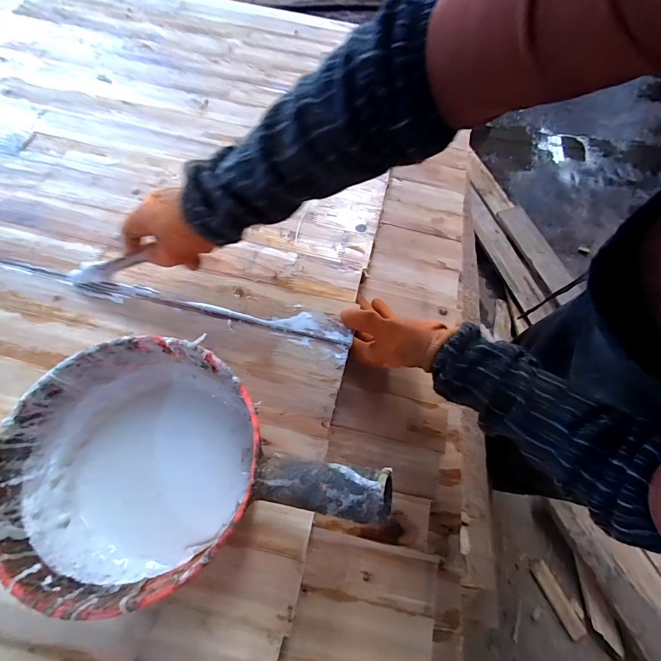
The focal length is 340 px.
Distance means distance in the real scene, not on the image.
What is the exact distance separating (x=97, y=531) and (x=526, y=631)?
1142 mm

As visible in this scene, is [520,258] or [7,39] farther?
[520,258]

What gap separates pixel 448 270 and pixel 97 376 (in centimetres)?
50.2

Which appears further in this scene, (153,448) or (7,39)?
(7,39)

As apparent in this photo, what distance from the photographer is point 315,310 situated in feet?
1.473

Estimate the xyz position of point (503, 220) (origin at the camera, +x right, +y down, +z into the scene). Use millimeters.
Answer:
(757, -481, 1488)

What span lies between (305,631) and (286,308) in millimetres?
356

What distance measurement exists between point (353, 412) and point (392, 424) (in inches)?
2.10

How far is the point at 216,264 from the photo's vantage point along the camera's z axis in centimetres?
46.7

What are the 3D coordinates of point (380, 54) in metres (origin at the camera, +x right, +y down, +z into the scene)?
(0.036, -0.199, 0.246)

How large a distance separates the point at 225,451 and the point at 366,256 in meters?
0.313

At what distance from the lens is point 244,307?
44.6 cm

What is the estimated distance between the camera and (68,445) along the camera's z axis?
32.4 cm

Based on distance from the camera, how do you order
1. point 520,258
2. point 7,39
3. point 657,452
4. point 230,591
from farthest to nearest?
point 520,258 → point 7,39 → point 230,591 → point 657,452

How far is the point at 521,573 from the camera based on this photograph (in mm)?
966

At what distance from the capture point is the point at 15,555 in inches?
9.81

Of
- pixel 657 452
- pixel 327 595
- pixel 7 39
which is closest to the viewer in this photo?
pixel 657 452

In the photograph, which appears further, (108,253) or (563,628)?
(563,628)

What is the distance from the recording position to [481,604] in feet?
2.213

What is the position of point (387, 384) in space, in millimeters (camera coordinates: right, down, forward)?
(79, 75, 474)

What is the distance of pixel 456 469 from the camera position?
510 millimetres

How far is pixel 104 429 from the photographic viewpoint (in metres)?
0.352

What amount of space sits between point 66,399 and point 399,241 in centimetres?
49.7
